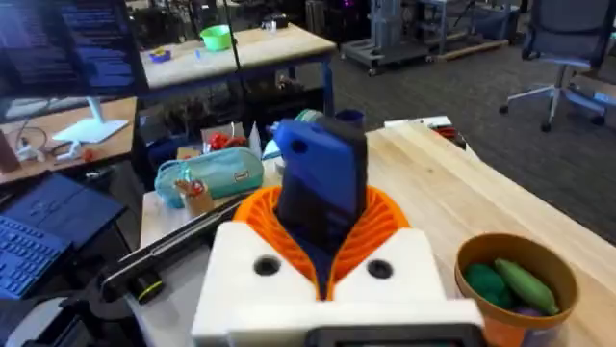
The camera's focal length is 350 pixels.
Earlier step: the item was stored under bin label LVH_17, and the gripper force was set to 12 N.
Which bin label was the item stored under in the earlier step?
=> LVH_17
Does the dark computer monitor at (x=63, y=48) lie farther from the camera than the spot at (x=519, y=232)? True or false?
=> True.
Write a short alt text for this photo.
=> A white and orange gripper holds a dark blue object over a cluttered wooden table in a workspace.
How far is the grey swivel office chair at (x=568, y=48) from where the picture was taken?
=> Around 2.41 m.
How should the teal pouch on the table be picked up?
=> Grip it gently across its narrow width and lift it straight up, as it looks soft and could sag.
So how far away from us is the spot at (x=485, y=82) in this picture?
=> Around 3.38 m.
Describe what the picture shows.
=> Seen from a gripper's camera, a dark blue item sits between orange fingers above a light wooden table with a teal pouch and a bowl of green items, with desks, a monitor and an office chair around it.
